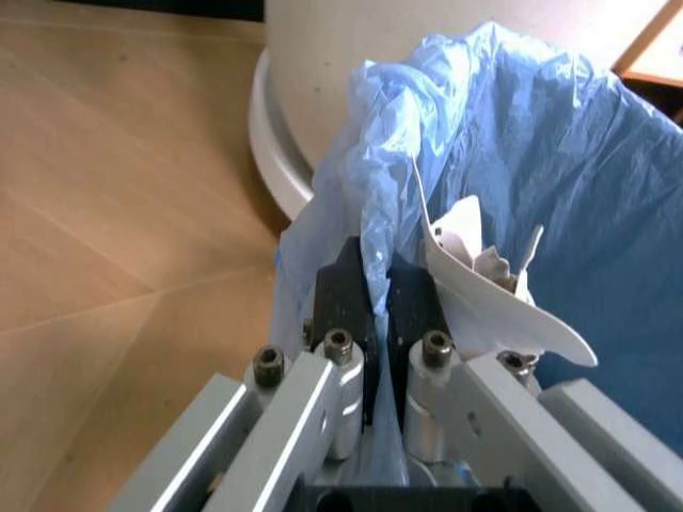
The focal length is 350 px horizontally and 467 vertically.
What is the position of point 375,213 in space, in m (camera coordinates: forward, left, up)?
(0.111, -0.012, 0.011)

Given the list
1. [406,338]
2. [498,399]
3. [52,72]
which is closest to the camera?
[498,399]

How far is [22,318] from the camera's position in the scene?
0.38 m

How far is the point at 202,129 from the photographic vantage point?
0.57m

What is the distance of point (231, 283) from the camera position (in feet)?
1.57

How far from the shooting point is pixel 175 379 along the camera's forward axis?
15.94 inches

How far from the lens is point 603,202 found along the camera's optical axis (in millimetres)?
195

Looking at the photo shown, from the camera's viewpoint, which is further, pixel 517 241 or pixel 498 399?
pixel 517 241

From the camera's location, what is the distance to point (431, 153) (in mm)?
146

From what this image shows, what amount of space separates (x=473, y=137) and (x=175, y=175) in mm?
466

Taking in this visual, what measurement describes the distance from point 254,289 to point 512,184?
1.213 feet

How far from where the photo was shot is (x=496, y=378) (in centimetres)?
7.5

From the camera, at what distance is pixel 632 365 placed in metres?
0.21

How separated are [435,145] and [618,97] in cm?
10.5

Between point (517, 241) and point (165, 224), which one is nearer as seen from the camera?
point (517, 241)

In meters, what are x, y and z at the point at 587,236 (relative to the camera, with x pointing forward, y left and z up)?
(0.205, -0.149, 0.010)

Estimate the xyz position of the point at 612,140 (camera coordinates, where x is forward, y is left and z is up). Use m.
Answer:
(0.181, -0.145, 0.047)

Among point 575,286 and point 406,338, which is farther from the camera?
point 575,286

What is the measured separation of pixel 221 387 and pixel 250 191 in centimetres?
49.9

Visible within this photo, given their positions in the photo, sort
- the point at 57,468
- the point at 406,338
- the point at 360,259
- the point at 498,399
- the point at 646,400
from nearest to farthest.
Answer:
the point at 498,399
the point at 406,338
the point at 360,259
the point at 646,400
the point at 57,468

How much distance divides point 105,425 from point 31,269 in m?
0.17

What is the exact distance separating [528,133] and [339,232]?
117 millimetres

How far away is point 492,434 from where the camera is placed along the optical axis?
0.07 metres
